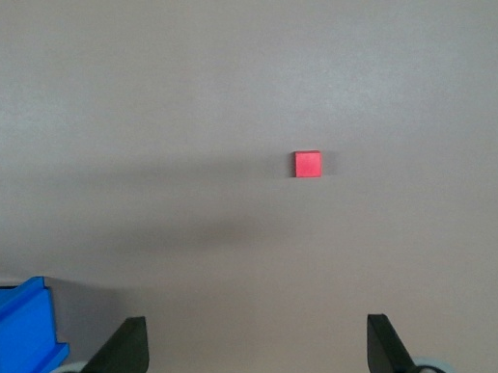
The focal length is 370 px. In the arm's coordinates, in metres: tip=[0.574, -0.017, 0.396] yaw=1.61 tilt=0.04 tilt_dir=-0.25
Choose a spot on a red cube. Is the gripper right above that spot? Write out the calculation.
Red cube: at (309, 161)
Going straight down, the gripper lands at: (275, 184)
Error right in the image ≈ 0.048 m
Error up in the image ≈ 0.037 m
Image right, in the arm's axes = (cos(yaw), sin(yaw)) = (cos(1.61), sin(1.61)) = (-0.039, 0.999)
Image up, in the arm's axes = (-sin(yaw), cos(yaw)) = (-0.999, -0.039)
Move = error right × image right + error up × image up = 0.048 × (-0.039, 0.999) + 0.037 × (-0.999, -0.039) = (-0.039, 0.047) m
Goal = tip + move = (0.574, -0.017) + (-0.039, 0.047) = (0.535, 0.030) m
Distance to move = √((-0.039)² + 0.047²) = 0.061 m
Lined up (within 0.02 m)? 0.061 ≥ 0.02, so no
